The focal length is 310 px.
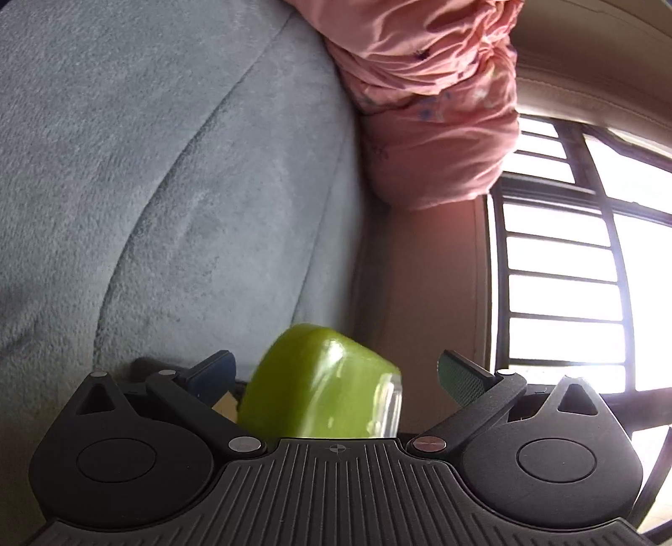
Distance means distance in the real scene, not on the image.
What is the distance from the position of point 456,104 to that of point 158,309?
1.976 ft

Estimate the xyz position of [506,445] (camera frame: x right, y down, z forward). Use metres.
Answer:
(0.039, 0.038, 0.056)

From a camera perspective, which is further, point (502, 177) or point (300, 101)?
point (502, 177)

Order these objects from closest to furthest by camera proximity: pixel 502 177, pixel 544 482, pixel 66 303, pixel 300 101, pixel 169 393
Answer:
1. pixel 544 482
2. pixel 169 393
3. pixel 66 303
4. pixel 300 101
5. pixel 502 177

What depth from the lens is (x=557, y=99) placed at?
2.723 feet

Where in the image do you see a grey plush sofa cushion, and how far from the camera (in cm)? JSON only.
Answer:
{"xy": [167, 188], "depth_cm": 17.7}

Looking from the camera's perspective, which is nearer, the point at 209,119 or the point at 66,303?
the point at 66,303

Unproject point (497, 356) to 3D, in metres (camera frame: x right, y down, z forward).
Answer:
(0.399, 0.198, 0.684)

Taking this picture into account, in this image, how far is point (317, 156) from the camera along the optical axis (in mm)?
454

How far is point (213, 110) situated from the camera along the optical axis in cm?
20.6

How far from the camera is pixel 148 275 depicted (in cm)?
17.0

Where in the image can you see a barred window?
(587, 274)

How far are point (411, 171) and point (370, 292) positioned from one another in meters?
0.298

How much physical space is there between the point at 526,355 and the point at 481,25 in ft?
2.420

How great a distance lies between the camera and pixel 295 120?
0.367m

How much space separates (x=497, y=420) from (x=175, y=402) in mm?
91

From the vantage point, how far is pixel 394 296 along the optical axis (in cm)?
77.6

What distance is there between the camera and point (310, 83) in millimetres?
396

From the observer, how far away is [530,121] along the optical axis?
39.31 inches
